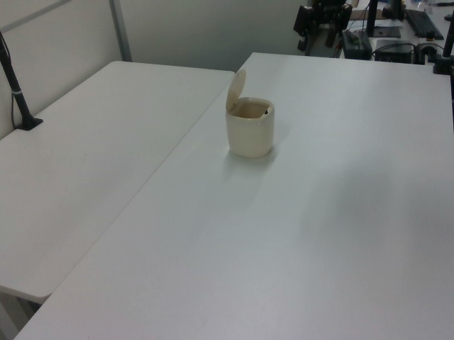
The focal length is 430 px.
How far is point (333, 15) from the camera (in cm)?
99.7
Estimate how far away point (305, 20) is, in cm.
97.8
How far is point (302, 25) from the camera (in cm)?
98.2
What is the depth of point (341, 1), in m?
0.959
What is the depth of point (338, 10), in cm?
100.6
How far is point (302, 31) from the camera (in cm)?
99.4
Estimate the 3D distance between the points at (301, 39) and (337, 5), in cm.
11.0
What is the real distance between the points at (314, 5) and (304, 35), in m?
0.069
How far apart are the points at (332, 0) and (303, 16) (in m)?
0.068
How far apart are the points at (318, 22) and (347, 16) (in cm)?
9.1
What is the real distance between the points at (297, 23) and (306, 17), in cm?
3.1
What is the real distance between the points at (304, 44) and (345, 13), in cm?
12.1
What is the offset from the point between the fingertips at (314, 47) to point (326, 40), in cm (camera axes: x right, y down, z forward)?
3.3, -2.2, 1.4
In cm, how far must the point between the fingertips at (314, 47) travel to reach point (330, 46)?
4.3
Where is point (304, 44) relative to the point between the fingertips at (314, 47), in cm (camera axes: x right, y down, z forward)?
-3.1, 0.4, -3.8
